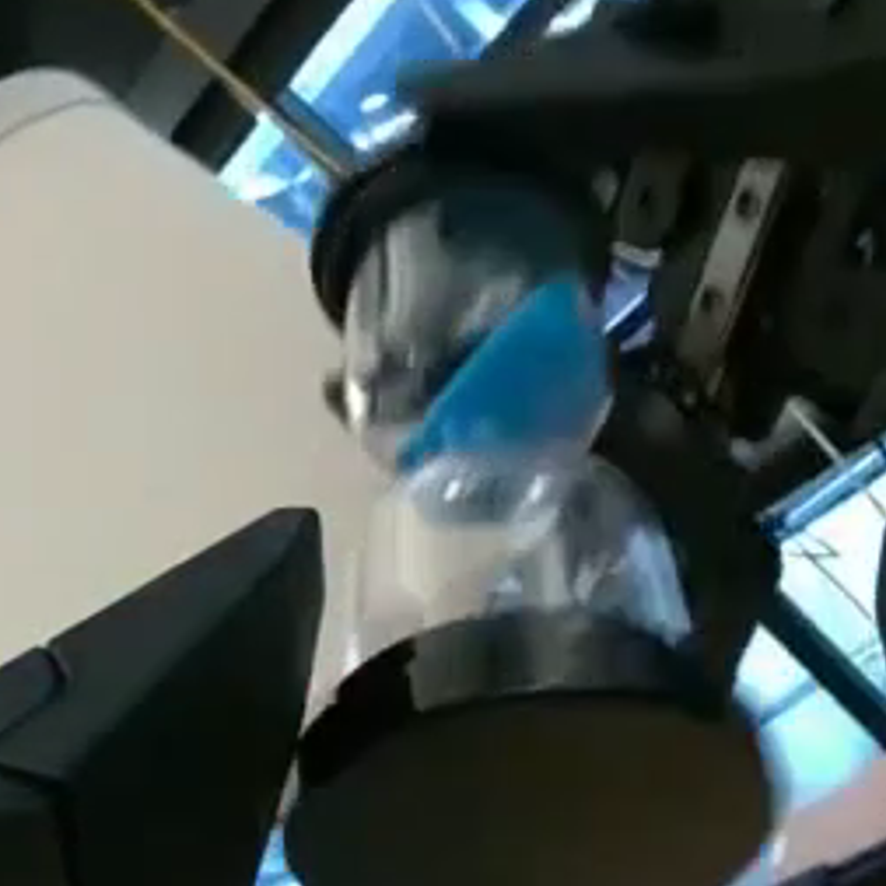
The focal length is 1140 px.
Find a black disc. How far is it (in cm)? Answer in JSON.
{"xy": [530, 810], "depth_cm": 9.4}
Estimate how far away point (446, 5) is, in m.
3.195
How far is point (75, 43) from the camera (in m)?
3.333
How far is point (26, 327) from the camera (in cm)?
33.0
